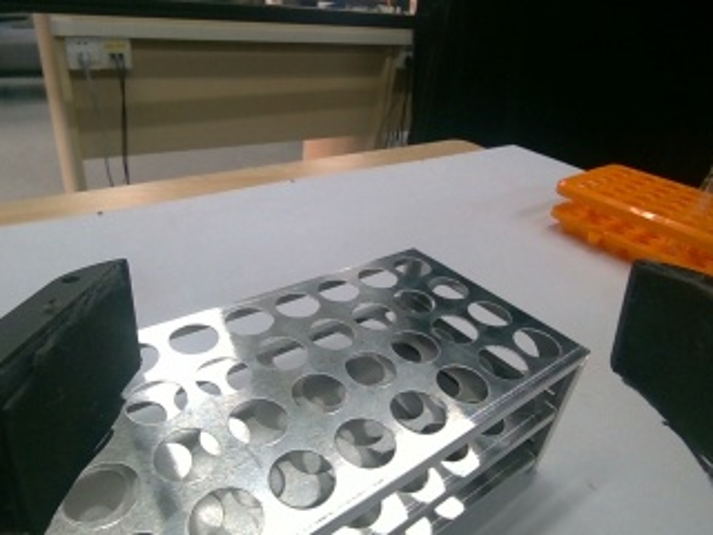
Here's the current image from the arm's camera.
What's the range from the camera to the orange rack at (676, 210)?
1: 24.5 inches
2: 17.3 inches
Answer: 2
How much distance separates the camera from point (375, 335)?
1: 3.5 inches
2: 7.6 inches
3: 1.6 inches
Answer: 2
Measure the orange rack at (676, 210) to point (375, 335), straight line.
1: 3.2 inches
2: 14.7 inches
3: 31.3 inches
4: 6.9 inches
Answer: 2
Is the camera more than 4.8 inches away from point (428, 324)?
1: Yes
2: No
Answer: 1
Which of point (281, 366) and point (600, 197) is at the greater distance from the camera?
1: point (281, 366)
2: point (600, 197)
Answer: 2
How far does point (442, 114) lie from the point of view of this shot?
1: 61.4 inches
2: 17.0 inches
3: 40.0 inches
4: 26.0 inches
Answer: 1
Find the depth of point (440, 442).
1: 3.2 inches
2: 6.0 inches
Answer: 2
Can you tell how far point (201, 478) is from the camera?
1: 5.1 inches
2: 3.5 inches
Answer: 1
